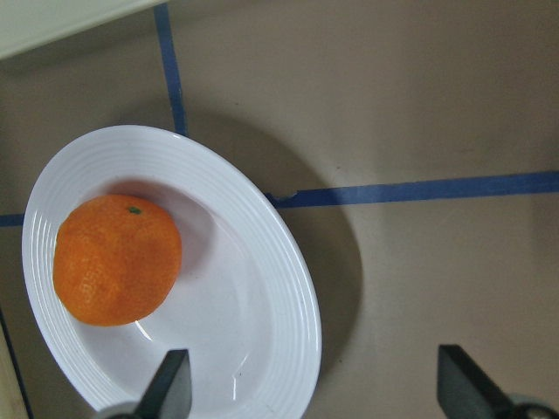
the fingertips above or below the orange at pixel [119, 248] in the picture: Below
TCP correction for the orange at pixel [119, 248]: Left 3.8 in, up 1.2 in
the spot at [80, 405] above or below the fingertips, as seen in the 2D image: Below
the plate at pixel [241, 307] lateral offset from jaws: Left 1.5 in
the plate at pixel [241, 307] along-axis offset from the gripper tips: 3.7 in
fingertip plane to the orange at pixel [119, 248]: 2.1 in
